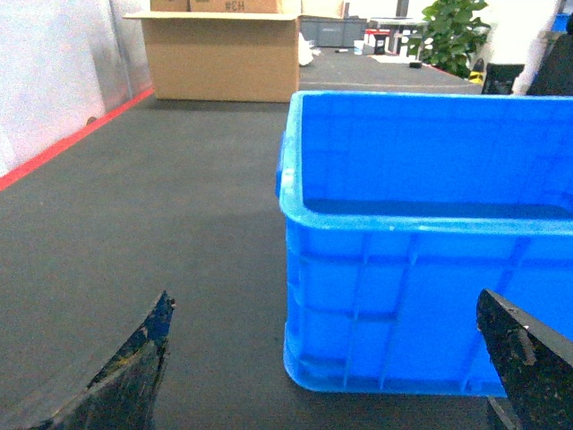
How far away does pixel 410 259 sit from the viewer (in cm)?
21.4

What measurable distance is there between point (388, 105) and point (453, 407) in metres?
0.359

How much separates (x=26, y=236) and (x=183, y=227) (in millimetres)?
208

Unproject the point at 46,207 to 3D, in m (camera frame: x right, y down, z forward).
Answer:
(-0.388, -0.025, 0.562)

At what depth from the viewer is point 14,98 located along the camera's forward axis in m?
0.724

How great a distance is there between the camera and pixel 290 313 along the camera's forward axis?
10.62 inches

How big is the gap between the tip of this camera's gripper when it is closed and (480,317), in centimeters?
4.5

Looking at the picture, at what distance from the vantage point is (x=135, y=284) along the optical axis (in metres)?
0.408

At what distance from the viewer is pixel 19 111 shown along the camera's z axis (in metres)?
0.735

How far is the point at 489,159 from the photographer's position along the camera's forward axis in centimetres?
51.8

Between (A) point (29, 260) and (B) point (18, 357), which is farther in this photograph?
(A) point (29, 260)

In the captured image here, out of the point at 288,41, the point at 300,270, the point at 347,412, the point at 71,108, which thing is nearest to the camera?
the point at 300,270

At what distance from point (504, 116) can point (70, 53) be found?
3.201ft

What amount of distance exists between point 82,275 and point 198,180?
0.282 m

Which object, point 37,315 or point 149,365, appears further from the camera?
point 37,315

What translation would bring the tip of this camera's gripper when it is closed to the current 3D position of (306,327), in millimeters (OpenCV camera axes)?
(-1, 52, 161)

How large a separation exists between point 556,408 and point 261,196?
0.540 meters

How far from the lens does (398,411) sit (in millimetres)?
290

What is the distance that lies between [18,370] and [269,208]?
35.0 centimetres

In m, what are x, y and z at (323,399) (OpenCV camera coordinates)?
(0.023, 0.144, 0.297)

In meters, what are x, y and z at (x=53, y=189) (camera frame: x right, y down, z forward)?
(-0.414, -0.058, 0.618)

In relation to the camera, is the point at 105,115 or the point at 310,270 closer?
the point at 310,270

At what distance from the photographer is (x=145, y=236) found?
1.620ft

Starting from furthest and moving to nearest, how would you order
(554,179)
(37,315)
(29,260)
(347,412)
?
(554,179), (29,260), (37,315), (347,412)

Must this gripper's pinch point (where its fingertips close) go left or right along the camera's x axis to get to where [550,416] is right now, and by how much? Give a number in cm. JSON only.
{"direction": "right", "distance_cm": 4.4}

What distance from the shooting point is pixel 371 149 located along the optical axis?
1.688ft

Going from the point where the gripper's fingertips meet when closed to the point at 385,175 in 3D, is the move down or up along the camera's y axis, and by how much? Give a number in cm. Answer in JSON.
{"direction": "up", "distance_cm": 9.4}
